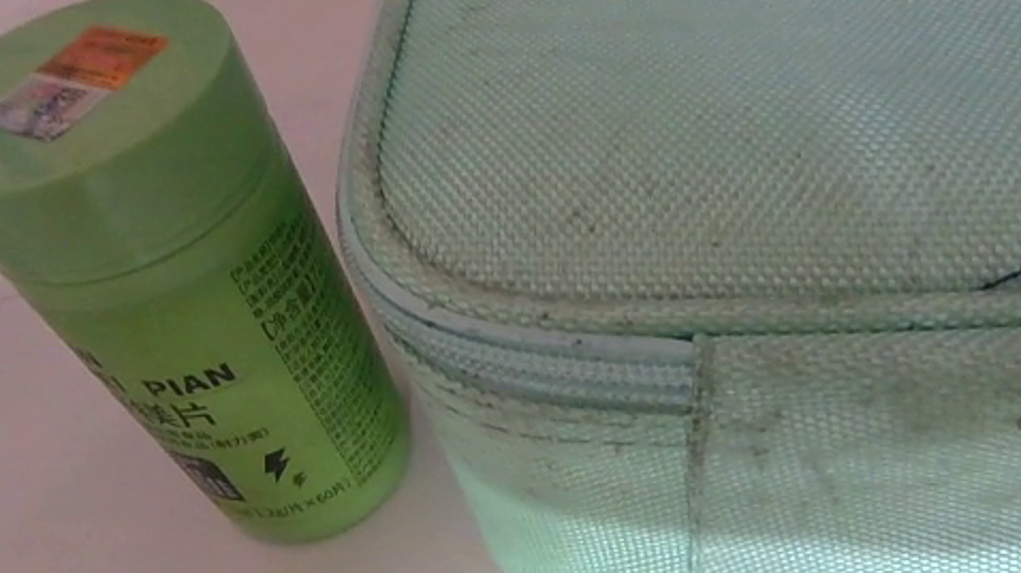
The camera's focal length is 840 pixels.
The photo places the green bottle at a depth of 12 centimeters.
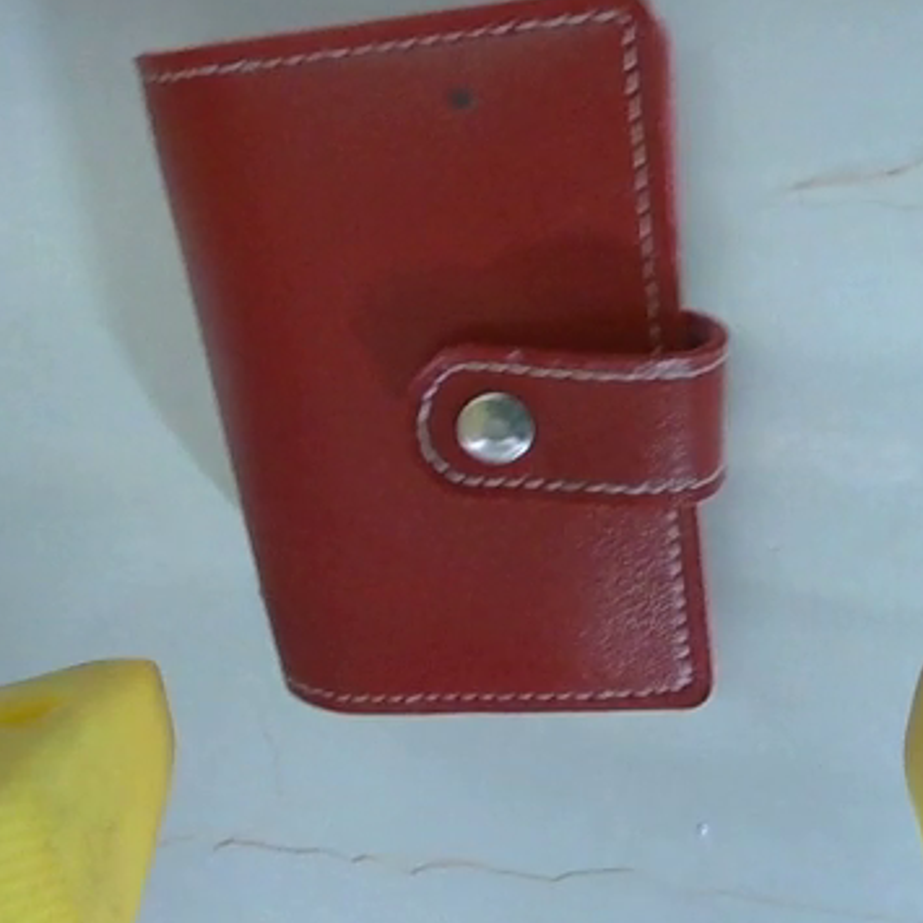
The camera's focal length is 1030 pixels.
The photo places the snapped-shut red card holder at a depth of 14 centimeters.
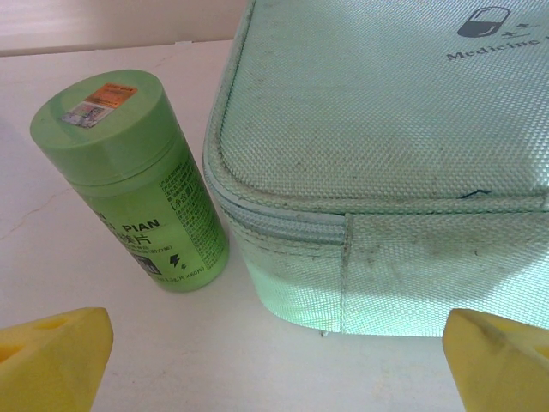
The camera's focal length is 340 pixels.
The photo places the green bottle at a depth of 12 centimeters.
